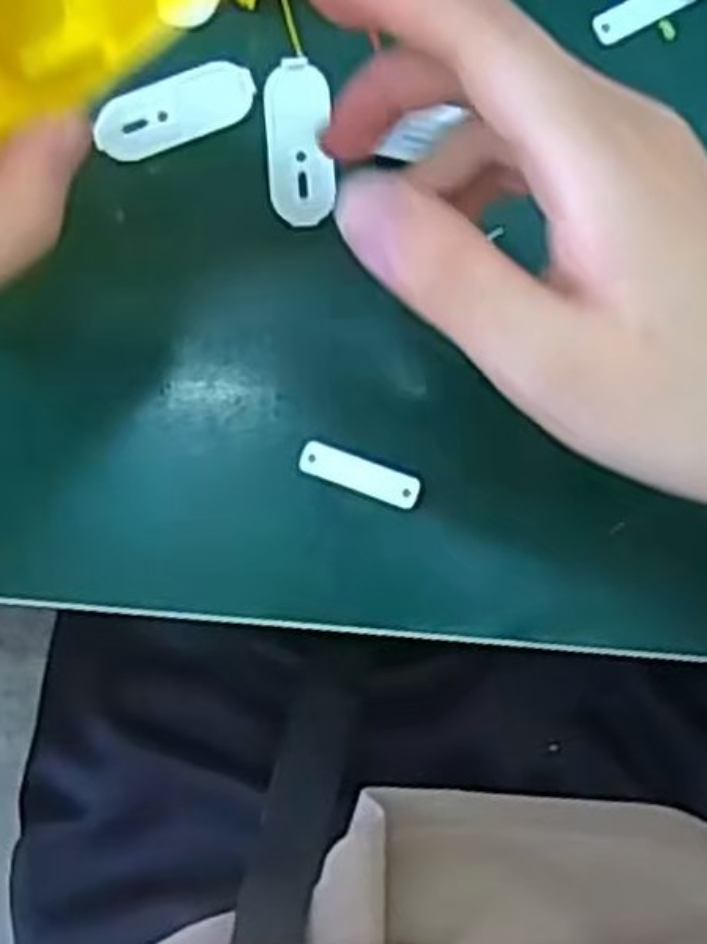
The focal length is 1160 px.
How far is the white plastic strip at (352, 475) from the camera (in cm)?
35.3
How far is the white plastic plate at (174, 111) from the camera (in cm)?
35.5
